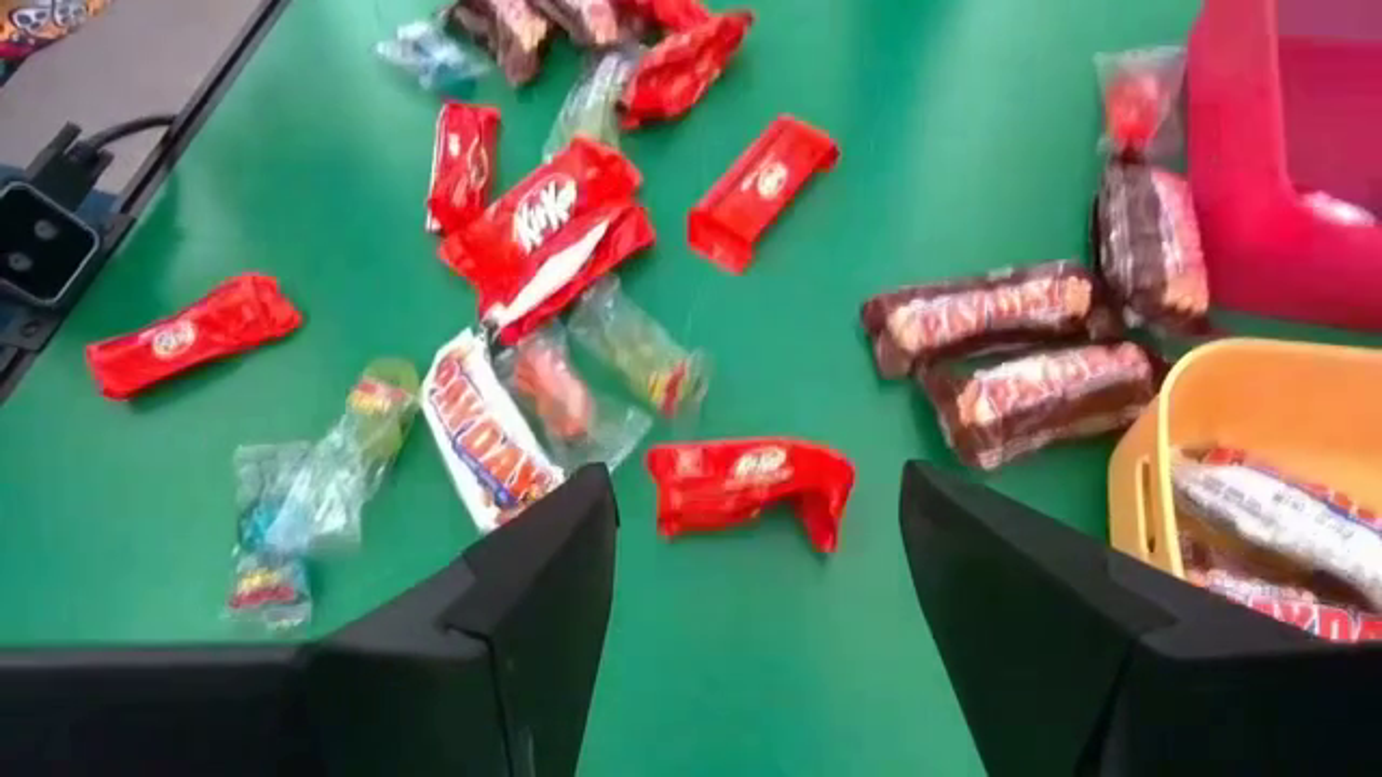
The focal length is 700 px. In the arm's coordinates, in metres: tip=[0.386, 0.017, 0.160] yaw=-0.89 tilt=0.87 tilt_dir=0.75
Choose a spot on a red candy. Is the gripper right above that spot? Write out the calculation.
Red candy: pixel (793, 150)
Where the gripper would land: (750, 656)
Offset right in the image ≈ 0.029 m
Offset up in the image ≈ 0.223 m
Image right, in the arm's axes = (cos(yaw), sin(yaw)) = (cos(-0.89), sin(-0.89)) = (0.629, -0.777)
Image up, in the arm's axes = (-sin(yaw), cos(yaw)) = (0.777, 0.629)
Move = offset right * image right + offset up * image up = 0.029 * (0.629, -0.777) + 0.223 * (0.777, 0.629) = (0.192, 0.118) m
New position = tip + move = (0.386, 0.017) + (0.192, 0.118) = (0.578, 0.135) m
Length of the move = sqrt(0.192^2 + 0.118^2) = 0.225 m
Lined up (within 0.02 m)? 0.225 >= 0.02, so no
